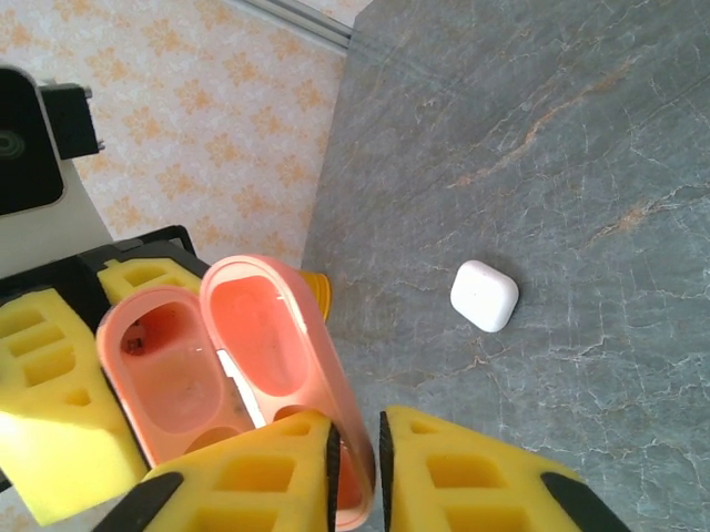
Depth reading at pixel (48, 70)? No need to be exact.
About 62 centimeters from the camera.
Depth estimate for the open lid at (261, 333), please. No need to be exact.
I'd say 9 centimeters.
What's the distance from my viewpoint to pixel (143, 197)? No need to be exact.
Roughly 69 centimeters from the viewpoint.
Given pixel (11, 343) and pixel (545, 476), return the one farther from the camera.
That would be pixel (11, 343).
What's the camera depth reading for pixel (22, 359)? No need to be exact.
10 centimeters, roughly.
